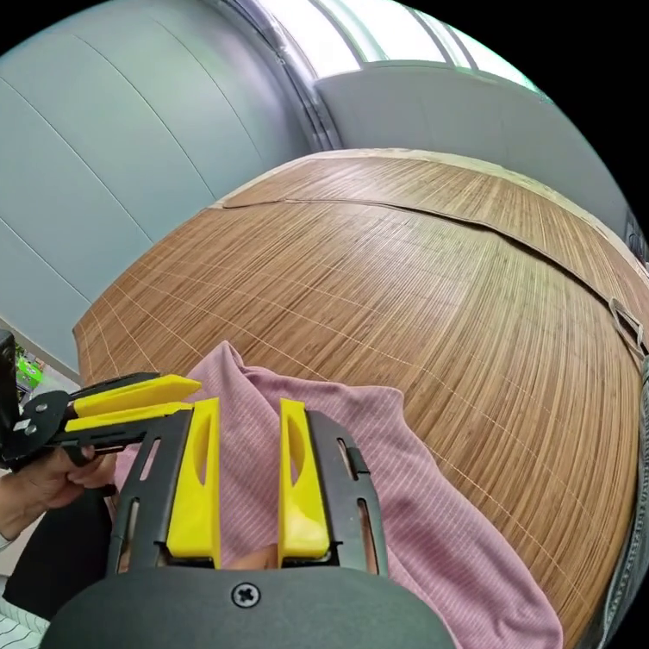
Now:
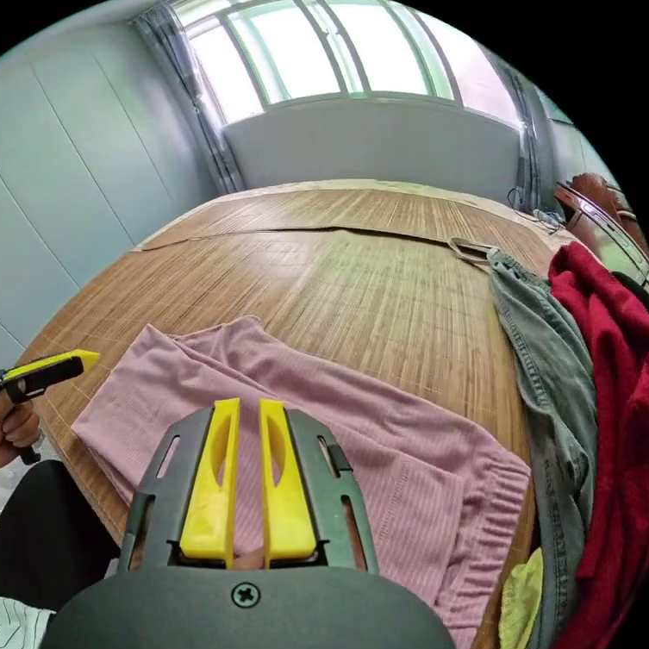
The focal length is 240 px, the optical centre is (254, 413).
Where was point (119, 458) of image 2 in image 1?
hidden
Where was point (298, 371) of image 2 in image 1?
[445, 521]
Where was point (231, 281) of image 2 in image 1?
[346, 278]
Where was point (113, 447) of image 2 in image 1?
hidden
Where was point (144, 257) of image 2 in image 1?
[225, 216]
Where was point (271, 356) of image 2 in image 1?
[414, 481]
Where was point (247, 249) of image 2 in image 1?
[365, 229]
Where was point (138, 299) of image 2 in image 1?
[214, 276]
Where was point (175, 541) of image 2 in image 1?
on the gripper
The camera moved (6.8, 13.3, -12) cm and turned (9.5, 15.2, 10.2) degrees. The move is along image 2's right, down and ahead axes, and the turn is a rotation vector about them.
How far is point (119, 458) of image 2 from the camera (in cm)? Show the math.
Same point in image 1: hidden, so can't triangulate
Estimated depth: about 28.6 cm
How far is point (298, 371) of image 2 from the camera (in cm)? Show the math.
Same point in image 1: (445, 521)
Lens distortion: too large to triangulate
Estimated depth: about 27.9 cm
